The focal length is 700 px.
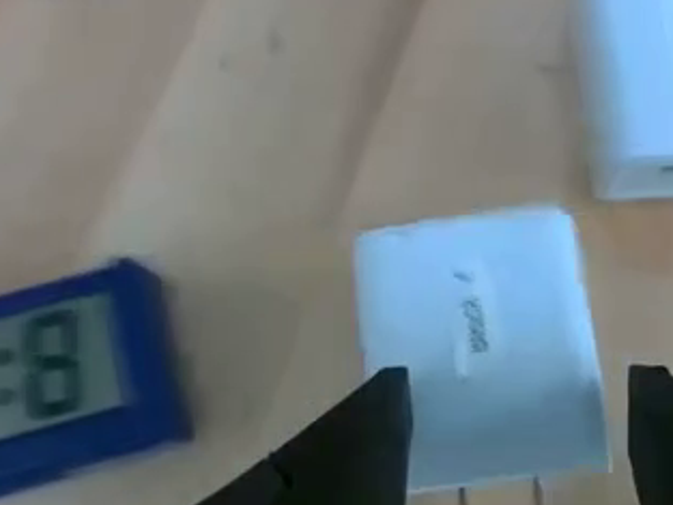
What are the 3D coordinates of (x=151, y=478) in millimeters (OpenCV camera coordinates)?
(-35, 43, 141)

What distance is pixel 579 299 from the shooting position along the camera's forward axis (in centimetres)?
10.7

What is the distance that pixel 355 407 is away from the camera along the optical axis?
9.1 cm

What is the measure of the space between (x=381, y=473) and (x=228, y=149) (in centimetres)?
9.3

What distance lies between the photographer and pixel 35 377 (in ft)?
0.452

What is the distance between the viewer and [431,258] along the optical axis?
0.113 meters

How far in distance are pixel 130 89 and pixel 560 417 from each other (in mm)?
117

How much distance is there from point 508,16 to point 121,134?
89 mm

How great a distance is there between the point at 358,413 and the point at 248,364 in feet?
0.196

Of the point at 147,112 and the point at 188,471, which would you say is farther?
the point at 147,112

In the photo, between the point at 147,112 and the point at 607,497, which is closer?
the point at 607,497

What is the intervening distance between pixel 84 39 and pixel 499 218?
107 millimetres

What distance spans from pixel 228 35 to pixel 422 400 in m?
0.099

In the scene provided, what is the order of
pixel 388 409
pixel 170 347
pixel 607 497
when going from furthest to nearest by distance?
pixel 170 347 → pixel 607 497 → pixel 388 409

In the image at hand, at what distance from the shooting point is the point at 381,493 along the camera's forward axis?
0.084 meters

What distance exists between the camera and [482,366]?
0.106 meters

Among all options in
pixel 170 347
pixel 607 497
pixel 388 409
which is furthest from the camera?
pixel 170 347

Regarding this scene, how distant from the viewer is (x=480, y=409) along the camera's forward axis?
0.105 m

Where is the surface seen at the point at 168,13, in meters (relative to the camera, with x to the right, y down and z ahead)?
(-0.036, -0.053, 0.169)

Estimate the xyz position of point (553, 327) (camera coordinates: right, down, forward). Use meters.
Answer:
(0.034, 0.012, 0.106)

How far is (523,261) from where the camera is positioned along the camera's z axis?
109 mm

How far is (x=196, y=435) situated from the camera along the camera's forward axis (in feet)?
0.465

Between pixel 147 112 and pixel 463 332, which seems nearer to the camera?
pixel 463 332
